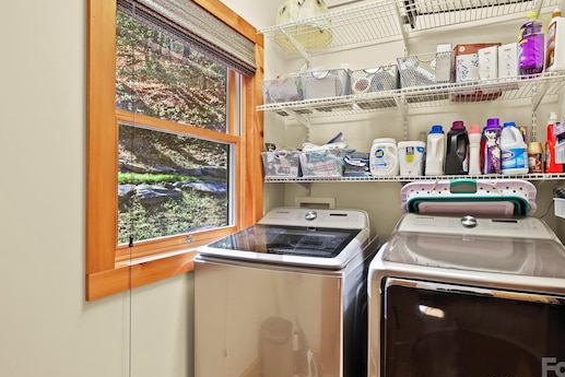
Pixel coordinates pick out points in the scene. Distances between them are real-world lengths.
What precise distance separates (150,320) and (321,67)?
1728mm

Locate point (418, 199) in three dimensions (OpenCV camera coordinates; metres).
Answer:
(0.69, 0.06, 1.52)

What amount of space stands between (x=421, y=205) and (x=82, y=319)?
1484 mm

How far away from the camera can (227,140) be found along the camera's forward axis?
1868mm

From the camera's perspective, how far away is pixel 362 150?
2.04 metres

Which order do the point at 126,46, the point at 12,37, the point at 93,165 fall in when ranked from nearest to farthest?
the point at 12,37, the point at 93,165, the point at 126,46

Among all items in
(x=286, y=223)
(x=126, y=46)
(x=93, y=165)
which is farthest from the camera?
(x=286, y=223)

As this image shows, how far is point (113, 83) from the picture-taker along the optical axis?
1.16 metres

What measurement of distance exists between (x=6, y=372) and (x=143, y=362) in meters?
0.47

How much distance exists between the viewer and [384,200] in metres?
1.99

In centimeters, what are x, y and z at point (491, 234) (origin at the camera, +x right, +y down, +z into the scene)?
(92, 20, 129)

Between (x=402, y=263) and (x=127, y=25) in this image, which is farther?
(x=127, y=25)

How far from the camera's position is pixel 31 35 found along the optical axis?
0.97m

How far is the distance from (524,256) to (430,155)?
66 centimetres

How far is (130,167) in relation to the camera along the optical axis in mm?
1381

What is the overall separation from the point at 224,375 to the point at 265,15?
2092 mm

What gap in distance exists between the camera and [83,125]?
3.58ft

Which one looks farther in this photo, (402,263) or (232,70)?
(232,70)

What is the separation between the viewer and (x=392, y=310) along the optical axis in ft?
3.57

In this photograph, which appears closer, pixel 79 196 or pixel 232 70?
pixel 79 196

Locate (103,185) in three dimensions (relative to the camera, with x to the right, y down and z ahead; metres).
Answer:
(-0.62, -0.01, 1.13)

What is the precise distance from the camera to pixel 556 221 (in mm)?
1517

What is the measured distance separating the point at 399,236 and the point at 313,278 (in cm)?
49
